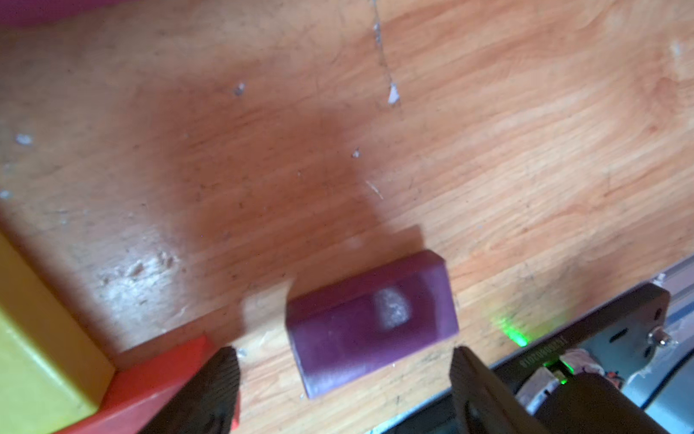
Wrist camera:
### Estimate how far from the lens the spot at column 279, row 281 is. Use centimetres. Tell me briefly.
Roughly 10.4 cm from the viewpoint.

### Estimate how far from the lens the spot at column 414, row 304 is. Use centimetres. Tell me briefly.
Roughly 10.7 cm from the viewpoint.

### Estimate how far from the lens the spot at column 18, row 158 is. Use centimetres. Tell me briefly.
Roughly 6.8 cm from the viewpoint.

### Estimate how far from the lens the spot at column 127, row 367 is. Use centimetres. Tell me briefly.
Roughly 9.7 cm from the viewpoint.

### Estimate how far from the lens the spot at column 368, row 115 is. Use centimetres. Tell me briefly.
Roughly 9.1 cm from the viewpoint.

